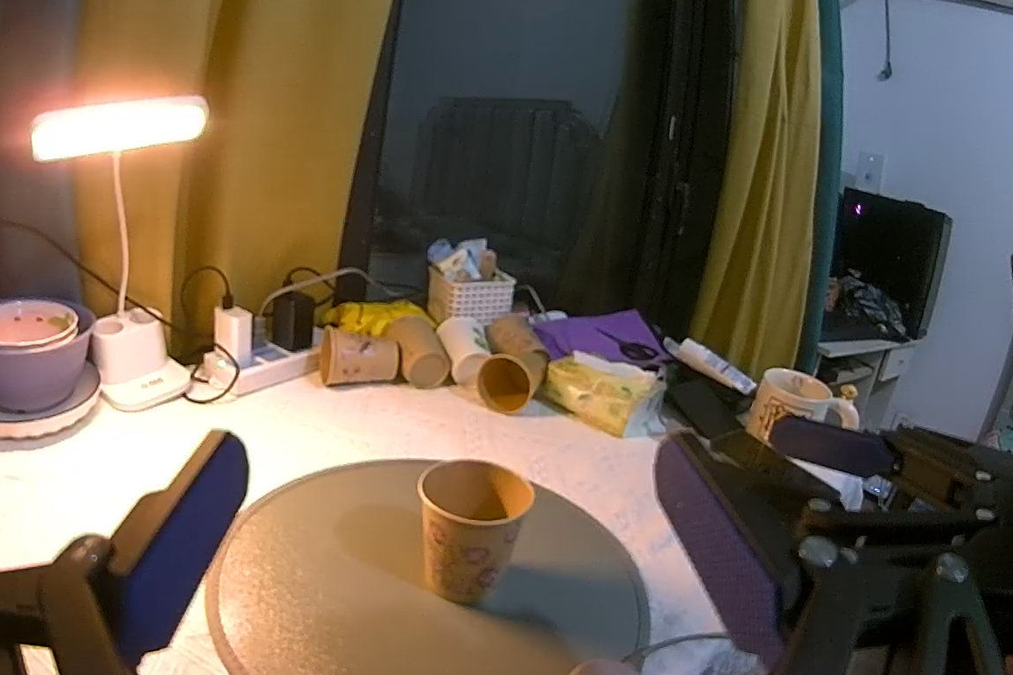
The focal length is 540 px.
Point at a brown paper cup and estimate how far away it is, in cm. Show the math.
Pixel: (351, 356)
Opposite edges: (320, 356), (398, 356)
Size in the image = 398 - 320 = 78 px
True size ~ 9.6 cm
Distance from the camera = focal length * true size / size in the image = 540 * 9.6 / 78 = 66.5 cm
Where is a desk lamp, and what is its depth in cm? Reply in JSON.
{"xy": [137, 369], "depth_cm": 52.9}
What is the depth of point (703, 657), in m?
0.28
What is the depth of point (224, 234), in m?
0.60
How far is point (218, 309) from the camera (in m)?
0.60
